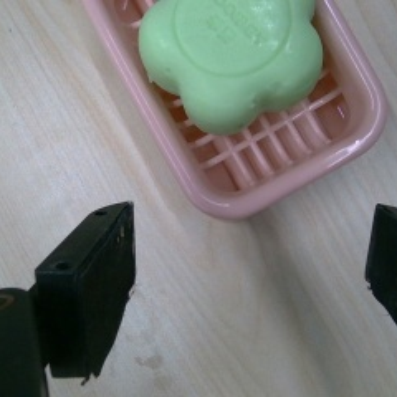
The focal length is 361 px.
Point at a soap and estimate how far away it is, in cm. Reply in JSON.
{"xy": [230, 56], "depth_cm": 11.7}
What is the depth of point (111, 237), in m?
0.08
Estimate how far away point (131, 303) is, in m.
0.17
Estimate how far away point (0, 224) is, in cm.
17.4
